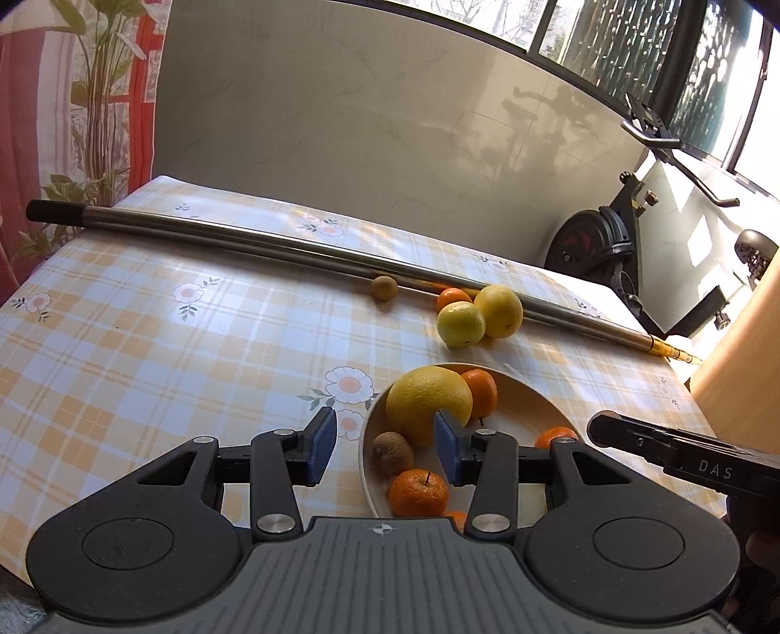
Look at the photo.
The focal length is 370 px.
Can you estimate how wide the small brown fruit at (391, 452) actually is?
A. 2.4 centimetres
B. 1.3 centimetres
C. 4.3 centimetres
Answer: A
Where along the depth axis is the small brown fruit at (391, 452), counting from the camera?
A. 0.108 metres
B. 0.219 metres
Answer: B
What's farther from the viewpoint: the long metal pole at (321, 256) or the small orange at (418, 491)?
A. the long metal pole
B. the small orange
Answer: A
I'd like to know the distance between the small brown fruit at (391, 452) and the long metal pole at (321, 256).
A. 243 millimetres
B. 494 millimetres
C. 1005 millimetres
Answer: A
